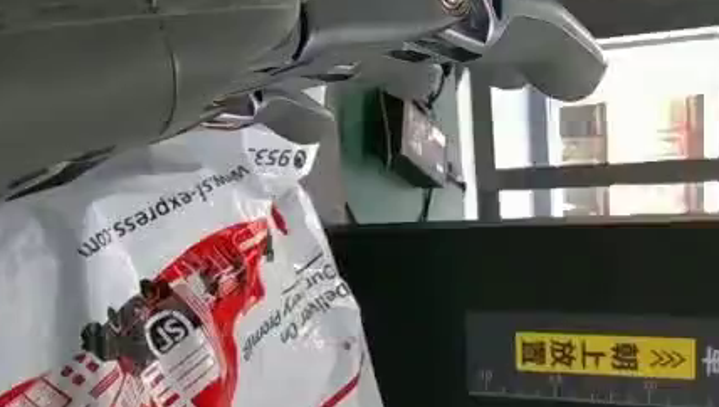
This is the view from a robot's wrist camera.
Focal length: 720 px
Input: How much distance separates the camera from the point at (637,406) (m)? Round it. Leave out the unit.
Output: 0.35
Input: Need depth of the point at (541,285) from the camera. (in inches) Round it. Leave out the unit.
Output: 14
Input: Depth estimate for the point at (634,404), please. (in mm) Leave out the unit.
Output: 346
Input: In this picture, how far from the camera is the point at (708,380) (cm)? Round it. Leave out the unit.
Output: 33
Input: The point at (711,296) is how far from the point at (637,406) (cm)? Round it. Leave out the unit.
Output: 7
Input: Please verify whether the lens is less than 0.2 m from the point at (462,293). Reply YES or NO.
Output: NO.
